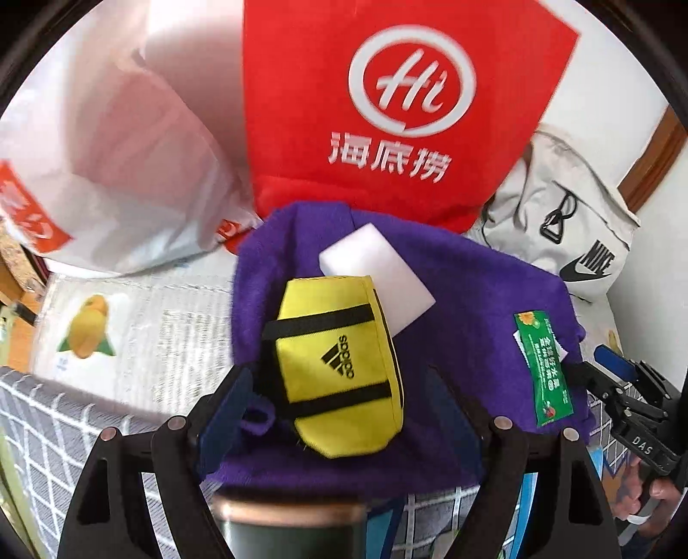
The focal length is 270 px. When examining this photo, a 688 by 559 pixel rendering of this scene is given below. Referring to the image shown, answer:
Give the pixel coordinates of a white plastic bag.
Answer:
(108, 164)

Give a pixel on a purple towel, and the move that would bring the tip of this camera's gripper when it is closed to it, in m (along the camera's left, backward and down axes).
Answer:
(473, 310), offset (-0.130, -0.102, -0.024)

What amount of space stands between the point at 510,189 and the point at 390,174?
14.8cm

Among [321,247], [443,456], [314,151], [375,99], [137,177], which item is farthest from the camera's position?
[321,247]

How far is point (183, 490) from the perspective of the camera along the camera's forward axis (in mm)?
43

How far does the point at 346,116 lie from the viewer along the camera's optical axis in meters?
0.152

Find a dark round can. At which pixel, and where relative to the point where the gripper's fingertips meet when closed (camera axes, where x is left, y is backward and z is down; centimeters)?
(293, 520), offset (2.2, 4.0, 7.0)

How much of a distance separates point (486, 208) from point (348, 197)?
0.179 m

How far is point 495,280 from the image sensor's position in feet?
0.809

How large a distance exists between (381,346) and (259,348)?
7.2cm

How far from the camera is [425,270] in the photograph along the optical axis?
0.788 ft

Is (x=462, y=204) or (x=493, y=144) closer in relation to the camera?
(x=493, y=144)

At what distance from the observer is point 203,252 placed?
0.713 feet

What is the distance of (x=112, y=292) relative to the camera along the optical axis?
182 millimetres

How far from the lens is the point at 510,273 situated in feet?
0.793

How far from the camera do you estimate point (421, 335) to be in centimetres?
21.2

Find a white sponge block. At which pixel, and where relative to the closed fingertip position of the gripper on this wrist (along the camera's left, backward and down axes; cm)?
(379,267), offset (-2.9, -5.7, -5.7)

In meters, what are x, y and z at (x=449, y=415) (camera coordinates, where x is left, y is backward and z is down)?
(-0.040, -0.084, 0.043)

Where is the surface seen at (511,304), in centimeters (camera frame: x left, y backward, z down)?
(-18.7, -24.4, 0.6)

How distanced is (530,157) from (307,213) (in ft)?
0.803

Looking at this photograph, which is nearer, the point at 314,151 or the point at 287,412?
the point at 287,412

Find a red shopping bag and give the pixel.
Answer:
(387,108)
